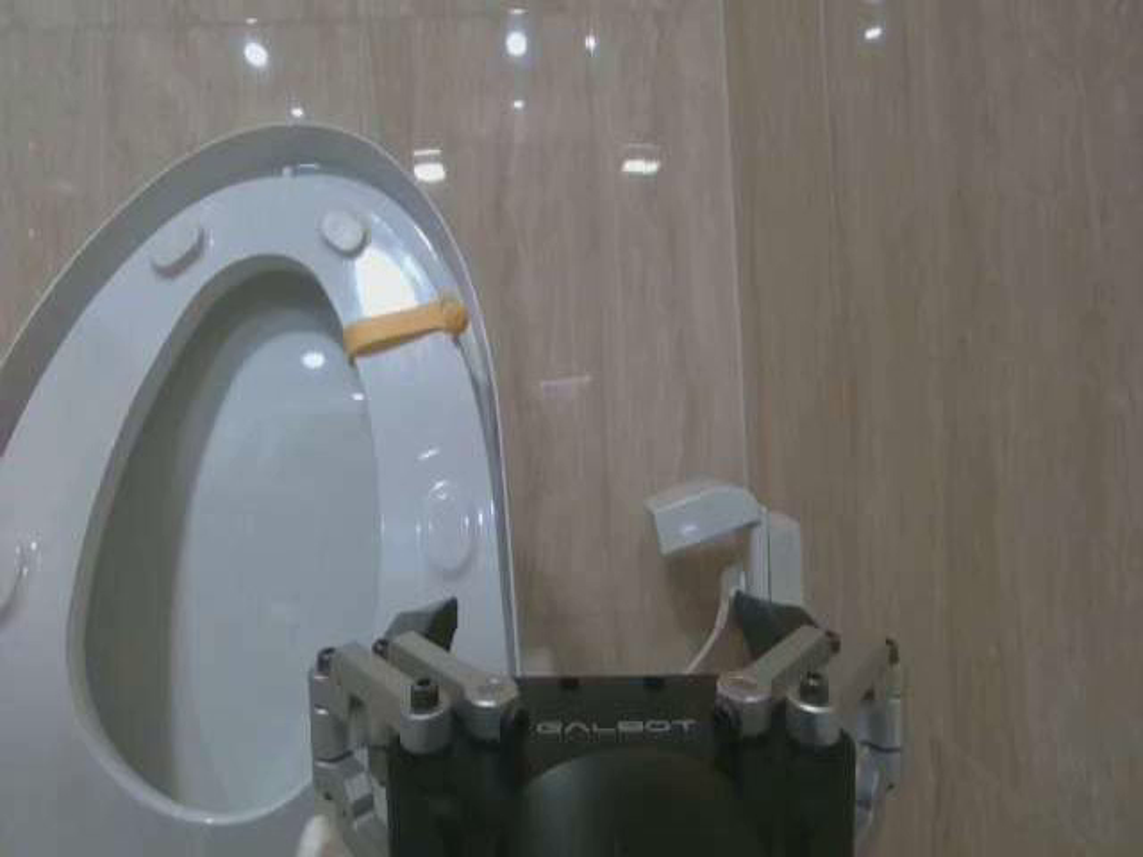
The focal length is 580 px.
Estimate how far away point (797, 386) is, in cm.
64.1
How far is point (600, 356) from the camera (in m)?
0.752
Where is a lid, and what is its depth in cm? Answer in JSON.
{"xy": [233, 536], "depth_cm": 45.6}
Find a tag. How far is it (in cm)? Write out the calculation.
Position in the image: (404, 327)
Opposite edges: (343, 341), (467, 313)
Size in pixels = sqrt((467 - 343)^2 + (341 - 313)^2) = 127 px
Actual size: about 9.4 cm
Distance = focal length * actual size / size in pixels = 580 * 9.4 / 127 = 42.9 cm
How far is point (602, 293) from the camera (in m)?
0.758
